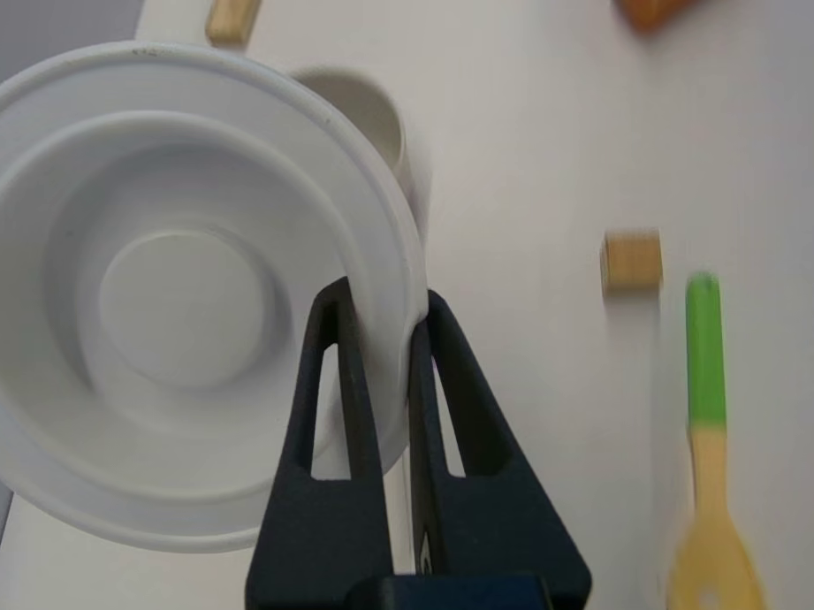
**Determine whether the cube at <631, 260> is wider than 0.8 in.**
Yes.

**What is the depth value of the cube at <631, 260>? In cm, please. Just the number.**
30.9

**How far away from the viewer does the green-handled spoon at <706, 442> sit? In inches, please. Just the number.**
10.9

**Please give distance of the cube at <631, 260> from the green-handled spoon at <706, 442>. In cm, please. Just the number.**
10.0

